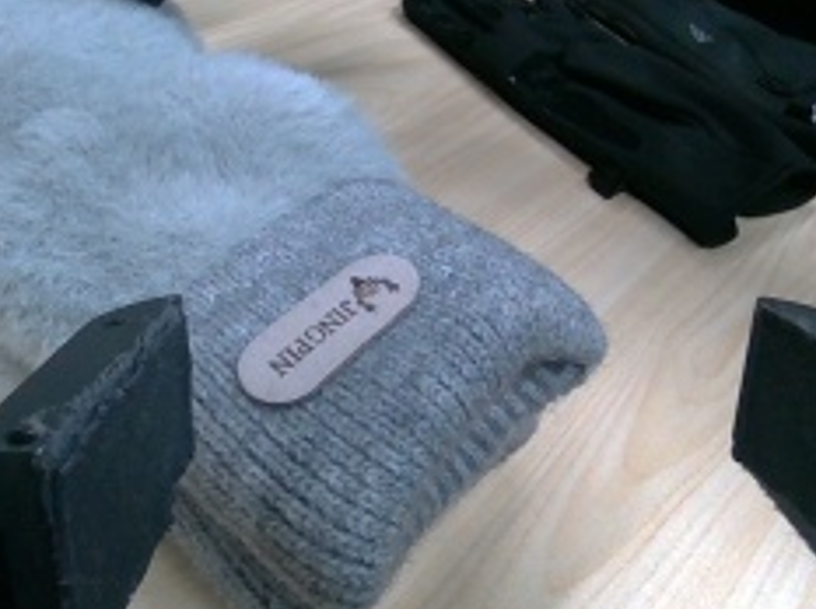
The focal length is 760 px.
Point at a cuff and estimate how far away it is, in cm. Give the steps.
Position in the image: (358, 330)
Endpoints: (185, 552), (482, 230)
Size in the image = sqrt((482 - 185)^2 + (552 - 230)^2) = 438 px
Actual size: about 8.9 cm
Depth = focal length * actual size / size in the image = 760 * 8.9 / 438 = 15.4 cm
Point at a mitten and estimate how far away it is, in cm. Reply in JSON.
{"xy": [99, 96], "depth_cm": 18.0}
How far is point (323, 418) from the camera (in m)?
0.136
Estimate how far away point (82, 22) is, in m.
0.195
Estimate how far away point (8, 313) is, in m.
0.163
